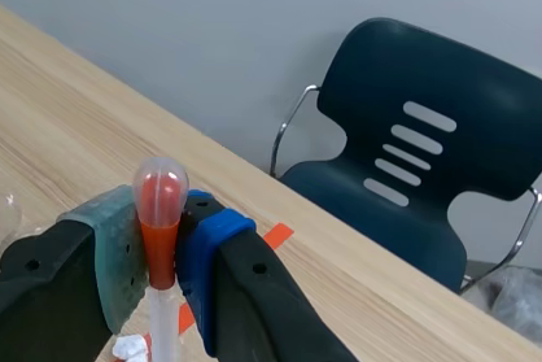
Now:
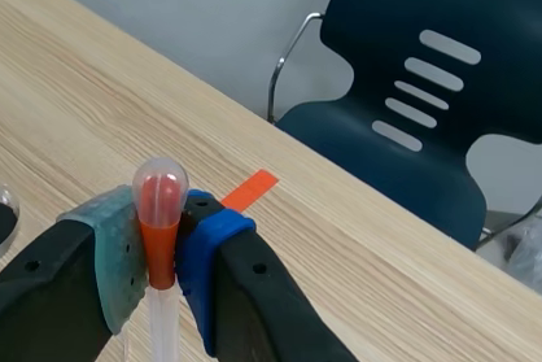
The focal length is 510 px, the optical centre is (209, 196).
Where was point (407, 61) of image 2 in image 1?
[393, 128]
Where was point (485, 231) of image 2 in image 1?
[466, 278]
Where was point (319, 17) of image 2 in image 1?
[316, 89]
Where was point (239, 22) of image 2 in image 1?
[245, 91]
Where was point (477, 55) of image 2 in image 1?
[453, 124]
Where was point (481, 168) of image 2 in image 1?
[462, 222]
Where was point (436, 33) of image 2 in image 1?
[417, 104]
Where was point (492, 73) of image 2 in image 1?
[467, 139]
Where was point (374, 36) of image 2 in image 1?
[364, 107]
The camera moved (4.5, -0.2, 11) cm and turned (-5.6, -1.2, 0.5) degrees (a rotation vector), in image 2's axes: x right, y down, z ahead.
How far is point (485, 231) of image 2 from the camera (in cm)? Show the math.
In image 1: (466, 278)
Lens distortion: small
Corrected for the turn = (466, 278) rotated by (5.6, 1.2, -0.5) degrees = (477, 226)
Shift in x = 477 − 485 = -8 px, too small to triangulate
Depth ≈ 99.6 cm
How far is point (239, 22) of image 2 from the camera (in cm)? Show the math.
In image 1: (245, 91)
Lens distortion: small
Corrected for the turn = (245, 91) rotated by (5.6, 1.2, -0.5) degrees = (256, 37)
Shift in x = 256 − 239 = 17 px
Pixels from centre = 256 − 209 = 47 px
Depth = (focal length × move right − pixels from centre × move ahead) / shift = (510 × 4.5 − 47 × 11) / 17 = (2295 − 517) / 17 = 1778 / 17 = 104.6 cm
